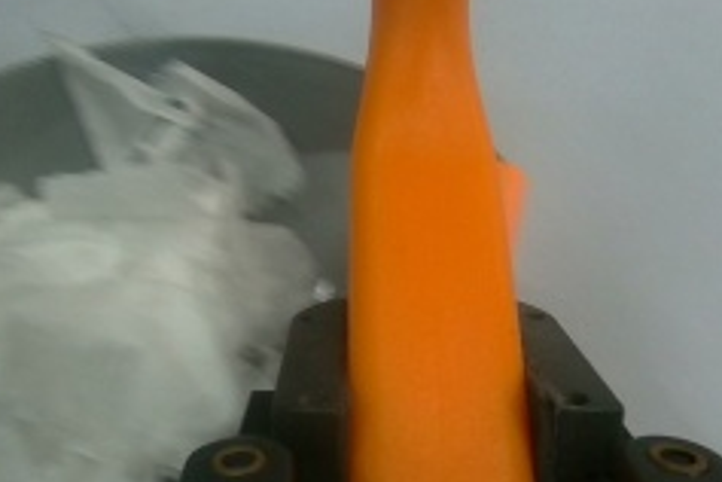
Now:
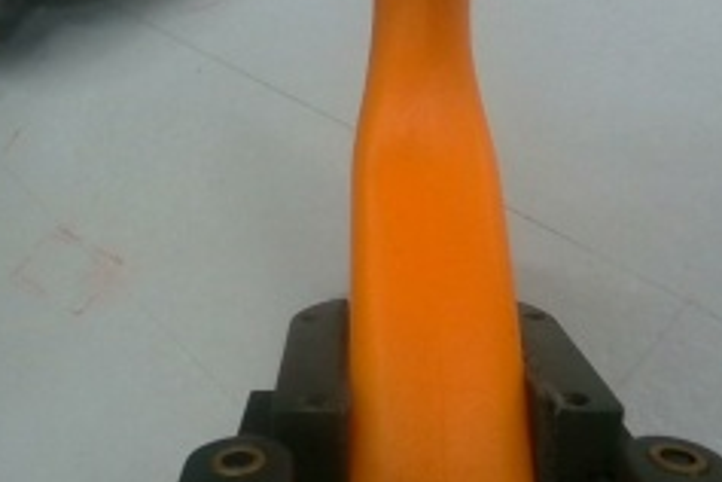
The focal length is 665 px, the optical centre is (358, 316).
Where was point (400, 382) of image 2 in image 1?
moved
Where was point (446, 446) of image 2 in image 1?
moved
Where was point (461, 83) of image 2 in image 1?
moved
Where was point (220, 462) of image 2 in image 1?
on the gripper
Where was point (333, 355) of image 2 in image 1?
on the gripper
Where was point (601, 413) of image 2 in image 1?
on the gripper
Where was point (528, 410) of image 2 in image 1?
on the gripper
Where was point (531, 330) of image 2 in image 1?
on the gripper
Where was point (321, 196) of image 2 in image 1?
out of view
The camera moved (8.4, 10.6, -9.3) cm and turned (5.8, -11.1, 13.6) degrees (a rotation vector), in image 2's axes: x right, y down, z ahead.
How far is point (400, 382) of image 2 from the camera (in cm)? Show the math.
In image 1: it moved, so can't triangulate
Depth ≈ 8.3 cm
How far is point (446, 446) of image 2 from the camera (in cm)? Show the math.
In image 1: it moved, so can't triangulate
Depth ≈ 7.9 cm
